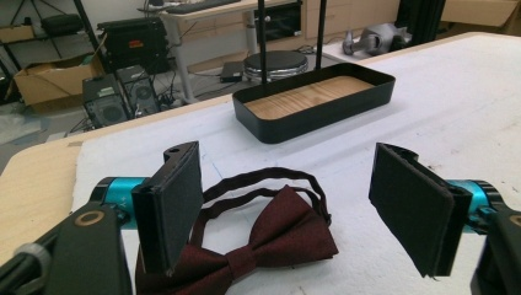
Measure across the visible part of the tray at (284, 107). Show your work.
True span: about 20.9 cm
Edges: (240, 121), (394, 80)
Apparent span = sqrt((394 - 240)^2 + (121 - 80)^2) = 159 px
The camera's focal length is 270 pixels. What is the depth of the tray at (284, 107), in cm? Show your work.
Depth = focal length * true span / apparent span = 270 * 20.9 / 159 = 35.5 cm
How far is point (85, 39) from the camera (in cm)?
235.5
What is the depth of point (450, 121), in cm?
30.5
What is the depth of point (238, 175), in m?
0.242
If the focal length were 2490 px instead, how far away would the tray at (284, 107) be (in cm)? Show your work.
Depth = focal length * true span / apparent span = 2490 * 20.9 / 159 = 327.3 cm
